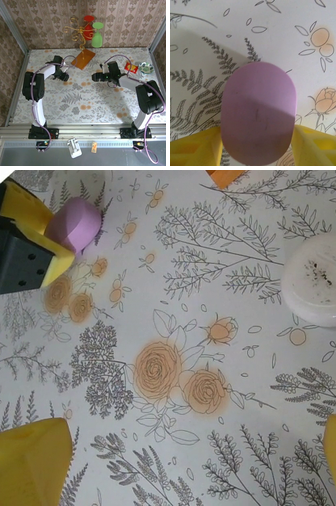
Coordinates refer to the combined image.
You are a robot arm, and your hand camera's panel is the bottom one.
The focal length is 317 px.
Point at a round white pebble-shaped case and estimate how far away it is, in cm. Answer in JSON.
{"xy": [332, 280], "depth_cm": 15.3}
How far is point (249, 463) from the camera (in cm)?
17.0
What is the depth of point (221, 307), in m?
0.20
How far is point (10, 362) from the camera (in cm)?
31.5
